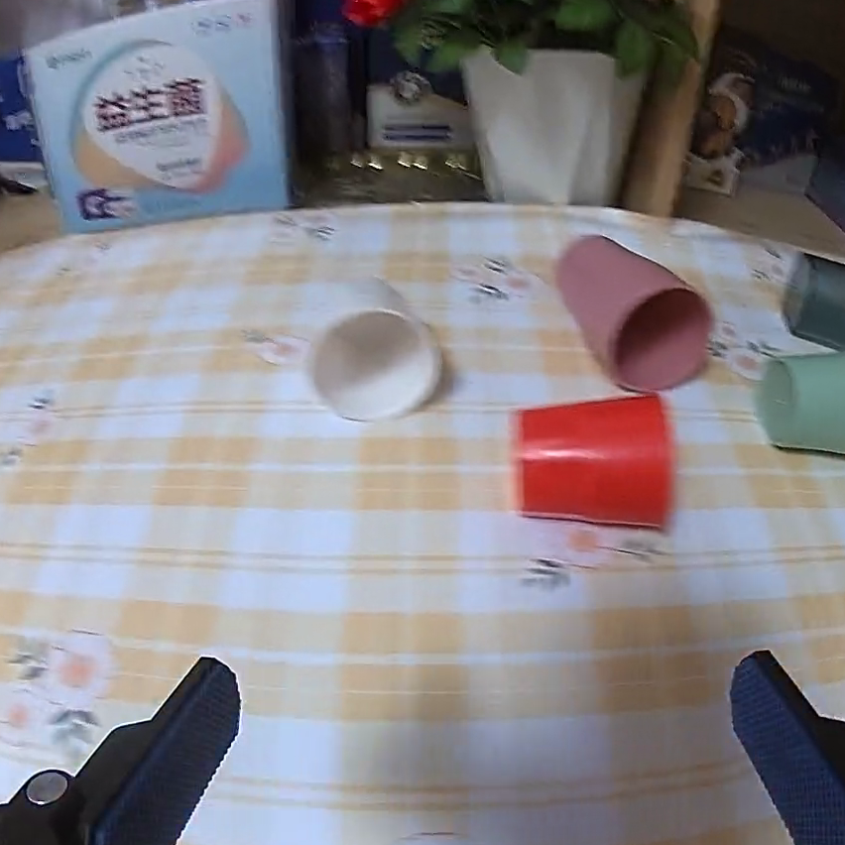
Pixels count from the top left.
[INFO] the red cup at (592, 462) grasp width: 6.6 centimetres.
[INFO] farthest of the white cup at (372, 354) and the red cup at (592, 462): The white cup.
